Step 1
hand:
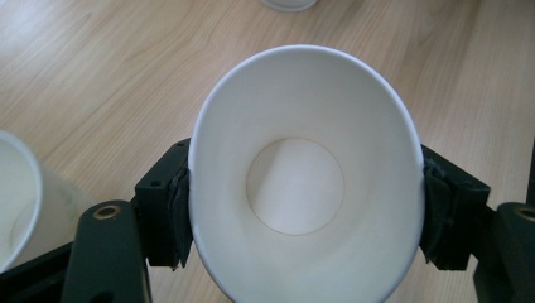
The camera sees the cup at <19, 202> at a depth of 17.6 cm.
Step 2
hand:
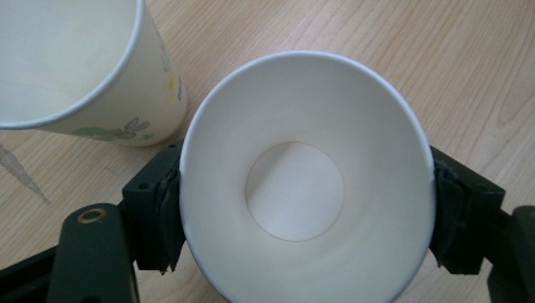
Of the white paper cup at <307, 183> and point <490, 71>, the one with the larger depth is point <490, 71>.
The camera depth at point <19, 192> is 15.5 cm.
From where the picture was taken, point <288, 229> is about 13.4 cm away.
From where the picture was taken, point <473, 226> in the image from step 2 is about 6.6 cm away.
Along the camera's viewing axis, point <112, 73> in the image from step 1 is 22.6 cm out.
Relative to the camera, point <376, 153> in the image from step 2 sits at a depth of 9.6 cm.
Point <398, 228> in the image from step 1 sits 8.3 cm from the camera.
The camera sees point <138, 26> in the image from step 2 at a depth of 8.3 cm.
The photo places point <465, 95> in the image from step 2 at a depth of 16.2 cm.
